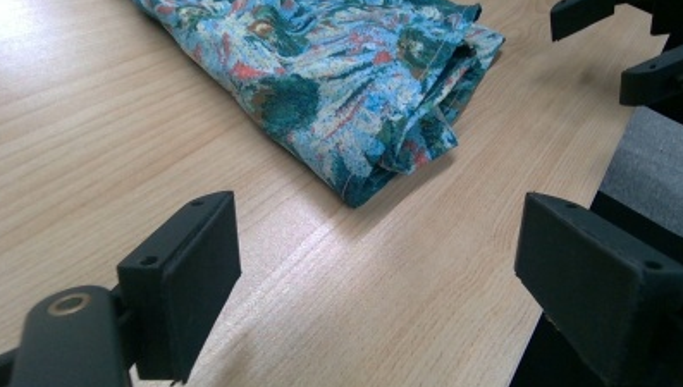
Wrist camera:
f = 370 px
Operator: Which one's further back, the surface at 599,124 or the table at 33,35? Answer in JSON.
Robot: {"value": "surface at 599,124"}
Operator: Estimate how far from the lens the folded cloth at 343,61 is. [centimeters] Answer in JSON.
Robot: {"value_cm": 16.0}
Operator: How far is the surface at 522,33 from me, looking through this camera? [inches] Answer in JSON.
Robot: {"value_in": 11.9}
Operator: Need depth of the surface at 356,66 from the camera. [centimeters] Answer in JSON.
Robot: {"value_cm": 15.8}
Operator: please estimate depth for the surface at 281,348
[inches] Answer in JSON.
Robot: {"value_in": 4.9}
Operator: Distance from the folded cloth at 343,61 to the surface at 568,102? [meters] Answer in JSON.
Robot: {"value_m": 0.177}
